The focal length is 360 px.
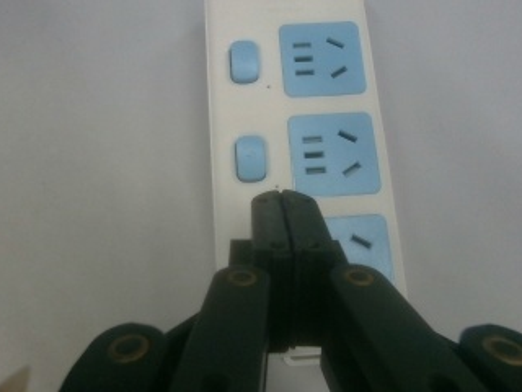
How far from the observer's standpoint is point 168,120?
0.559 feet

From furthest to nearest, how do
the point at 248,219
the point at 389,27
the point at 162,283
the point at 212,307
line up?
the point at 389,27 > the point at 162,283 > the point at 248,219 > the point at 212,307

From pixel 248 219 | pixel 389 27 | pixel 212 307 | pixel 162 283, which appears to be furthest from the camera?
pixel 389 27

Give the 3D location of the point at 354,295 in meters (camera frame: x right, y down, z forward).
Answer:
(0.018, 0.019, 0.069)

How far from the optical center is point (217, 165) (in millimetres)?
140

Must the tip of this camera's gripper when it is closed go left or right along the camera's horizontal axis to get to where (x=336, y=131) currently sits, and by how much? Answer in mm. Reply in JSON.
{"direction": "right", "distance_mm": 25}

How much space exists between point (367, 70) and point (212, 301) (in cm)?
12.3

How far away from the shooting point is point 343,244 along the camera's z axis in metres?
0.14

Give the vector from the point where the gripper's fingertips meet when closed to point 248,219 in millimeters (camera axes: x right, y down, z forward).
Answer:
(-10, 0, 23)

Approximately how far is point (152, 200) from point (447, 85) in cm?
15.7

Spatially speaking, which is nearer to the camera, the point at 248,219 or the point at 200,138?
the point at 248,219

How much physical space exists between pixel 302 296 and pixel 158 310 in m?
0.09

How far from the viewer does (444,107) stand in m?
0.18

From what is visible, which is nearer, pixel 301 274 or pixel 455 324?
pixel 301 274

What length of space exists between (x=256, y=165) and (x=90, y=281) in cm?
9.1

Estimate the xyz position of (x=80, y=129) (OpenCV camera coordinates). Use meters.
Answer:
(-0.087, -0.032, 0.167)

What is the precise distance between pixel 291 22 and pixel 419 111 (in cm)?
7.8

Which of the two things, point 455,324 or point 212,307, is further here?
point 455,324

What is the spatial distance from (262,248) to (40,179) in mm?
132

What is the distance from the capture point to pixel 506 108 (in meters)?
0.18

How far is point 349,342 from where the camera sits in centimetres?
6.3

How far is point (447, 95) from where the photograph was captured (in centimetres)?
18.0

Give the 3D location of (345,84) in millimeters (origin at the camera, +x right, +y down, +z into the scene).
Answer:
(35, -46, 148)

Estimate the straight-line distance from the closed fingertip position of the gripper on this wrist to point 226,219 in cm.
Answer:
3.0

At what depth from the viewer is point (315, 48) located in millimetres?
151

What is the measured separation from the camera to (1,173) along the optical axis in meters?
0.16

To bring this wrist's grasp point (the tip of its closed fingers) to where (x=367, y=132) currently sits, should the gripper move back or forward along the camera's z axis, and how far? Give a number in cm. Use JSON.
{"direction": "forward", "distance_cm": 3.1}
